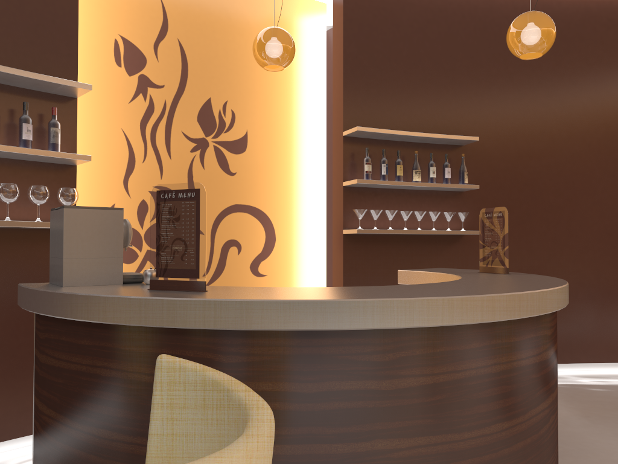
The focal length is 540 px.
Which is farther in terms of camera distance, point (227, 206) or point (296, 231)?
point (296, 231)

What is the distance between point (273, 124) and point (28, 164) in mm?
2448

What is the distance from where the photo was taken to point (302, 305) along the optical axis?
173 cm

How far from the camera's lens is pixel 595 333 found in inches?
211

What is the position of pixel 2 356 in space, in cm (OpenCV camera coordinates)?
(-183, 74, 320)

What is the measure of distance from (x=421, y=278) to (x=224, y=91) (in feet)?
8.54

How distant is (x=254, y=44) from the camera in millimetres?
3648

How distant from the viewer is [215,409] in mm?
1124

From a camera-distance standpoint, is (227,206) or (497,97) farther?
(497,97)

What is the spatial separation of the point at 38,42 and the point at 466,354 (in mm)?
3148

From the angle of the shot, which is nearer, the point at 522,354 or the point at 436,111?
the point at 522,354

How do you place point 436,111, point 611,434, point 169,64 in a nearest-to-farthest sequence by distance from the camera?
point 611,434
point 169,64
point 436,111

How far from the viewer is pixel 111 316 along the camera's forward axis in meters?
1.86

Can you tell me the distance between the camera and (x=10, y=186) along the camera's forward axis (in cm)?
308

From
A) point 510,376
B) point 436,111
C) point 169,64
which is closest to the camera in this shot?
point 510,376

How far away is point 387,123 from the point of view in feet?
16.2

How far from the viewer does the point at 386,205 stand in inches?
193

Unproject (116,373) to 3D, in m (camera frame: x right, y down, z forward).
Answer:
(-0.69, 0.50, 1.92)

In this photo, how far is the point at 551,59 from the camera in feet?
17.7

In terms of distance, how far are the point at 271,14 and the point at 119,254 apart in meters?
3.67

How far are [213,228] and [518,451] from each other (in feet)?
11.1

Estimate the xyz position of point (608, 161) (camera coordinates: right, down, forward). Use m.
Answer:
(3.02, -0.72, 5.41)

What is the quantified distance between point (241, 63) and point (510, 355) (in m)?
3.90
